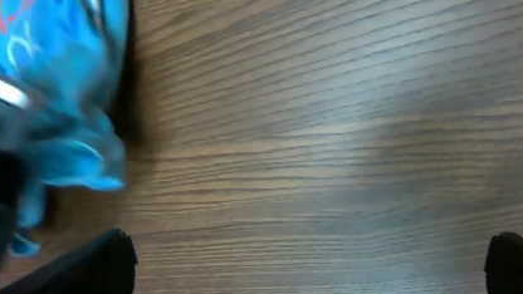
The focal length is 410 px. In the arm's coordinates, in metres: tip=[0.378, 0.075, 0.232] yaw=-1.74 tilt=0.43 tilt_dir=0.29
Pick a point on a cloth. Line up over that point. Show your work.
Cloth: pixel (43, 34)
Going straight down, the gripper lands at: (369, 133)
Gap right in the picture ≈ -0.258 m
Gap up in the picture ≈ 0.078 m
Picture right, in the arm's axes = (cos(yaw), sin(yaw)) = (cos(-1.74), sin(-1.74)) = (-0.168, -0.986)
Picture up, in the arm's axes = (-sin(yaw), cos(yaw)) = (0.986, -0.168)
Move = gap right × picture right + gap up × picture up = -0.258 × (-0.168, -0.986) + 0.078 × (0.986, -0.168) = (0.120, 0.241) m
New position = tip + move = (0.378, 0.075) + (0.120, 0.241) = (0.498, 0.316) m
Distance to move = √(0.120² + 0.241²) = 0.269 m
Lined up before moving (within 0.02 m)? 0.269 ≥ 0.02, so no
